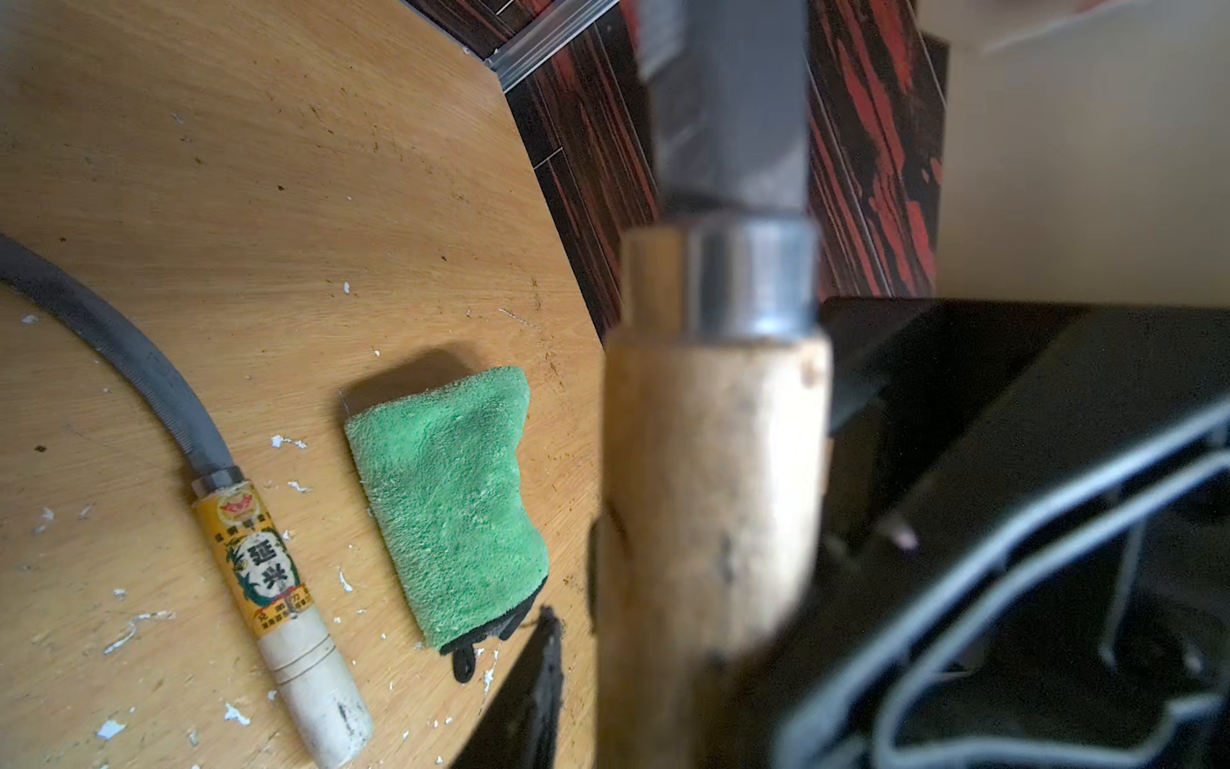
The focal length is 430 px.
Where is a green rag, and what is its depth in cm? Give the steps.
Pixel: (433, 444)
Edges: (431, 391), (505, 613)
Span in pixels = sqrt((505 - 431)**2 + (613 - 391)**2) = 234 px
Actual span ~ 13.6 cm
Depth = focal length * actual span / span in pixels = 430 * 13.6 / 234 = 25.0 cm
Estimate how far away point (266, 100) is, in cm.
28.3
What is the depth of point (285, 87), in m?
0.298
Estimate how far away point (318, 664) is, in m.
0.194
